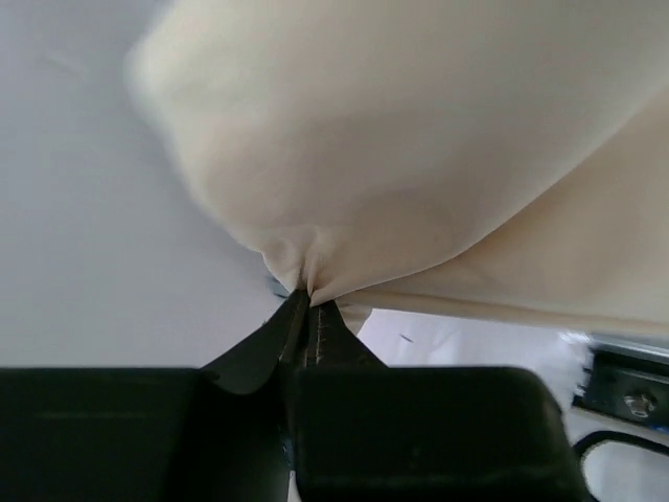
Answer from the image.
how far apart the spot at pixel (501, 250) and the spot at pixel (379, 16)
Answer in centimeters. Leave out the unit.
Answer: 9.4
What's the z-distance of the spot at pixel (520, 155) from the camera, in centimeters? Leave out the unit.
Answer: 13.7
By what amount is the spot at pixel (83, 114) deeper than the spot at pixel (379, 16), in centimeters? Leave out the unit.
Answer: 7.3
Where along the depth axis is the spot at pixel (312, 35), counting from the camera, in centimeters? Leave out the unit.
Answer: 13.2
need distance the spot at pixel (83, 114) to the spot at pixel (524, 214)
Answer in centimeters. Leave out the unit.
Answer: 20.3
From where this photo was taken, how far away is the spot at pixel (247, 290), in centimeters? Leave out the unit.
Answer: 31.7
